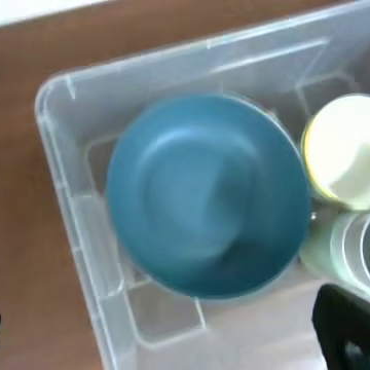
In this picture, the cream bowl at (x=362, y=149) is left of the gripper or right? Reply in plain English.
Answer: To bring the tool in line with the cream bowl at (x=362, y=149), nudge it right.
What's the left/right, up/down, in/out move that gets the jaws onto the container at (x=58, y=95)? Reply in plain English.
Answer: From the current fingertip position, the container at (x=58, y=95) is reached by moving 3.3 inches left, 0.7 inches up and 8.4 inches forward.
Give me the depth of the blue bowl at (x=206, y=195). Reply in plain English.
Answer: The distance between the lens and the blue bowl at (x=206, y=195) is 14.6 inches.
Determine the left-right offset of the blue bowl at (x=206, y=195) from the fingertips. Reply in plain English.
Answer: Lining my fingers up with the blue bowl at (x=206, y=195) takes a sideways move of 2.1 inches right.
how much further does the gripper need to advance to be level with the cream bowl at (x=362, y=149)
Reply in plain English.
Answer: The cream bowl at (x=362, y=149) lies ahead of the gripper tips, along the gripper axis, by 11.8 inches.
